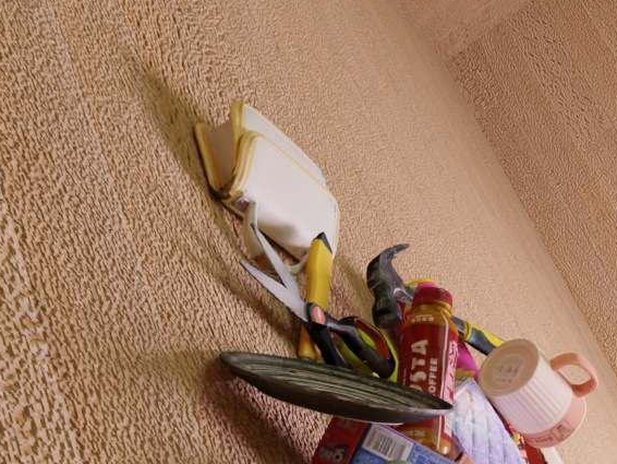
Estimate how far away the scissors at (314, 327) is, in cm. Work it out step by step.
Opposite edges: (242, 265), (385, 413)
True size across the line of sight ≈ 18.3 cm
Apparent size = √((385 − 242)² + (413 − 265)²) = 206 px
Focal length ≈ 1000 px
Depth = focal length × true size ÷ apparent size = 1000 × 18.3 ÷ 206 = 88.8 cm
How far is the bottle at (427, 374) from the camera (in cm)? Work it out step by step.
Opposite edges: (429, 283), (427, 447)
True size across the line of sight ≈ 15.8 cm
Apparent size = √((429 − 427)² + (447 − 283)²) = 164 px
Depth = focal length × true size ÷ apparent size = 1000 × 15.8 ÷ 164 = 96.3 cm
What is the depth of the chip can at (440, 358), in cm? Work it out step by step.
Opposite edges: (449, 292), (412, 438)
True size across the line of sight ≈ 17.6 cm
Apparent size = √((449 − 412)² + (438 − 292)²) = 151 px
Depth = focal length × true size ÷ apparent size = 1000 × 17.6 ÷ 151 = 116.6 cm
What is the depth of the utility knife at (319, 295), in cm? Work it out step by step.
Opposite edges: (321, 234), (310, 359)
True size across the line of sight ≈ 11.7 cm
Apparent size = √((321 − 310)² + (359 − 234)²) = 125 px
Depth = focal length × true size ÷ apparent size = 1000 × 11.7 ÷ 125 = 93.6 cm
